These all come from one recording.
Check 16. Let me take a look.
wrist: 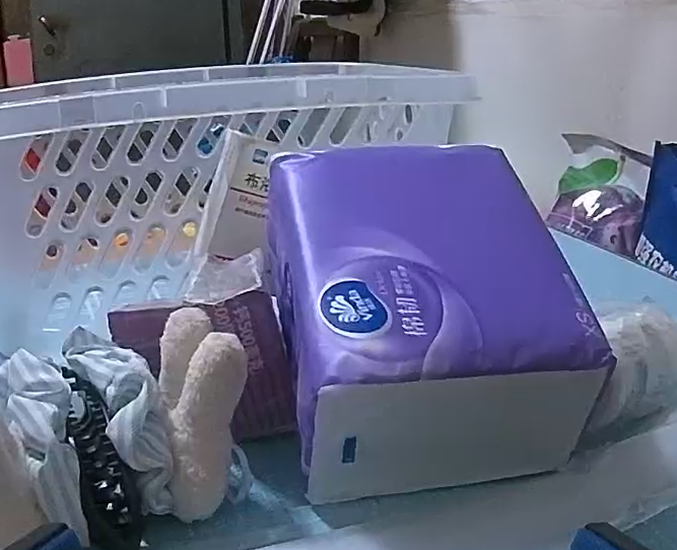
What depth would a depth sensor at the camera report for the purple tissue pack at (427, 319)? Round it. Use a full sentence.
The camera is separated from the purple tissue pack at (427, 319) by 23 cm.
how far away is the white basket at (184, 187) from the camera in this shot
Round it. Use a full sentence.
In this image, the depth of the white basket at (184, 187) is roughly 35 cm.
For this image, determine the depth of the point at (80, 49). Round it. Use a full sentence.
The estimated depth of the point at (80, 49) from the camera is 257 cm.
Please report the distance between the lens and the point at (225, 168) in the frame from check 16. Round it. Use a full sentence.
The distance between the lens and the point at (225, 168) in the frame from check 16 is 34 cm.
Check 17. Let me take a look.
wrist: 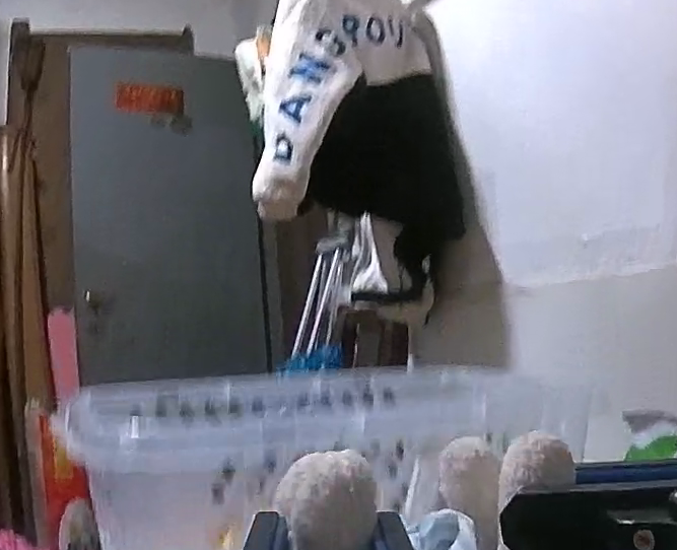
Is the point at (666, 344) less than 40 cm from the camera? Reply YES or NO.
NO
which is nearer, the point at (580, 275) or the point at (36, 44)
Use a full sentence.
Looking at the point at (580, 275) and the point at (36, 44), the camera sits closer to the point at (580, 275).
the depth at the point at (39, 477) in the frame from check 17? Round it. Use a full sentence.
The depth of the point at (39, 477) in the frame from check 17 is 240 cm.
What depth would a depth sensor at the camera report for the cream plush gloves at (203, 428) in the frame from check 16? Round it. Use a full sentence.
Relative to the camera, the cream plush gloves at (203, 428) in the frame from check 16 sits at a depth of 23 cm.
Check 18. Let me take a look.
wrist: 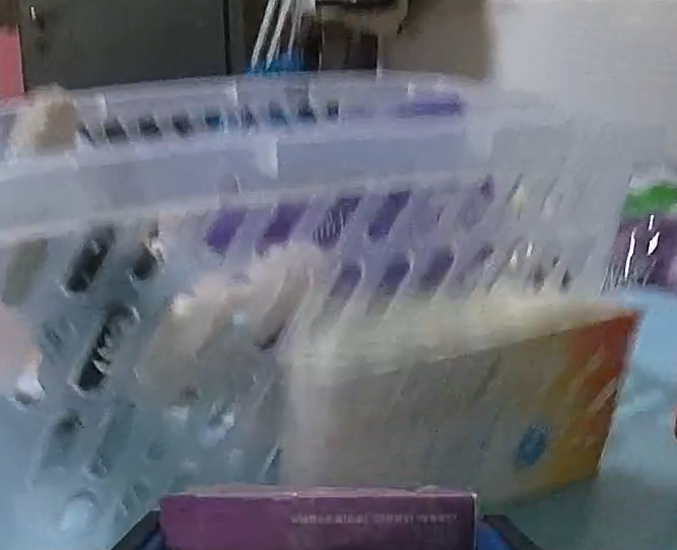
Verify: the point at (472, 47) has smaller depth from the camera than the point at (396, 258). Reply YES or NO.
NO
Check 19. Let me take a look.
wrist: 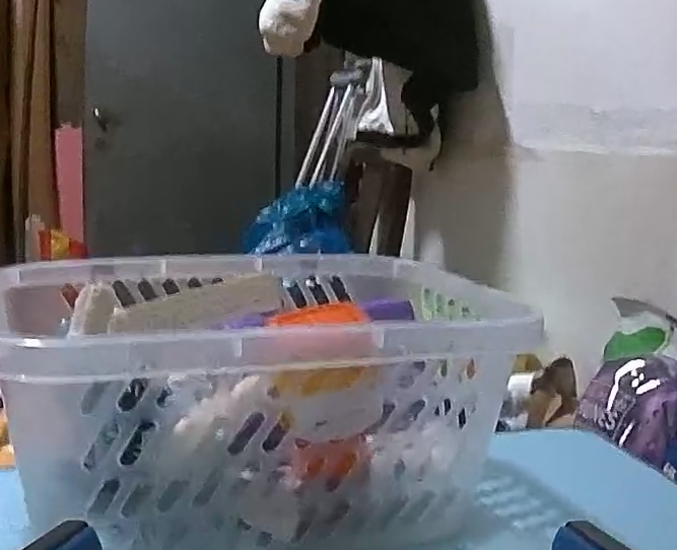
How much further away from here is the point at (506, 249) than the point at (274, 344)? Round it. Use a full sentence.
From the camera, the point at (506, 249) is more distant than the point at (274, 344) by 115 cm.
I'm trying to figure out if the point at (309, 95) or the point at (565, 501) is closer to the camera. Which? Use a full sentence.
In the depth comparison of the point at (309, 95) and the point at (565, 501), the closer one is the point at (565, 501).
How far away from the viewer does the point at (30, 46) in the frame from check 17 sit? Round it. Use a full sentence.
The range from the camera to the point at (30, 46) in the frame from check 17 is 282 cm.
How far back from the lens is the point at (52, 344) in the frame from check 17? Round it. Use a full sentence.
From the look of it, the point at (52, 344) in the frame from check 17 is 266 cm from the camera.
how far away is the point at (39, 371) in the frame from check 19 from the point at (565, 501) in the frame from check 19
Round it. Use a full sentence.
Taking depth into account, the point at (565, 501) in the frame from check 19 and the point at (39, 371) in the frame from check 19 are 33 cm apart.
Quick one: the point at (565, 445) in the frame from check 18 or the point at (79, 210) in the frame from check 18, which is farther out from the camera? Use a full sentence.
Out of the point at (79, 210) in the frame from check 18 and the point at (565, 445) in the frame from check 18, the one further from the camera is the point at (565, 445) in the frame from check 18.
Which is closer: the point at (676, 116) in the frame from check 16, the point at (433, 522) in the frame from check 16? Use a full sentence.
Comparing how far the point at (676, 116) in the frame from check 16 and the point at (433, 522) in the frame from check 16 are from the camera, the nearer is the point at (433, 522) in the frame from check 16.
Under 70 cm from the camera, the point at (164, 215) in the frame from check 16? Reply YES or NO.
YES
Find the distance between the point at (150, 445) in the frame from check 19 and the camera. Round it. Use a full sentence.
The z-distance from the camera to the point at (150, 445) in the frame from check 19 is 32 cm.
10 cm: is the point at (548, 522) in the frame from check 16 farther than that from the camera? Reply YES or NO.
YES
